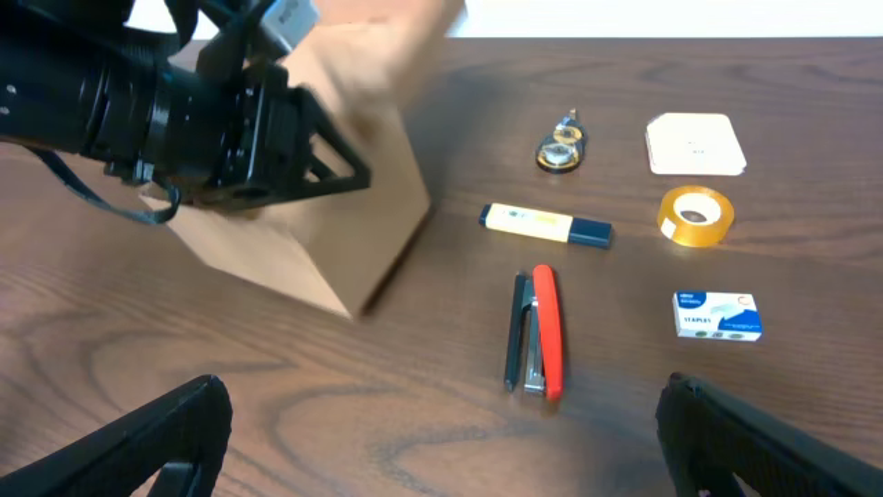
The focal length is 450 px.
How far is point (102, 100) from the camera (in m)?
0.185
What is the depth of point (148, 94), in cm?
19.7
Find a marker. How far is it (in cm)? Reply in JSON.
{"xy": [562, 228], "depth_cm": 38.9}
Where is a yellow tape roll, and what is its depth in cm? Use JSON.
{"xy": [697, 214], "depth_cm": 37.3}
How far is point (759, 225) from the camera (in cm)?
37.7
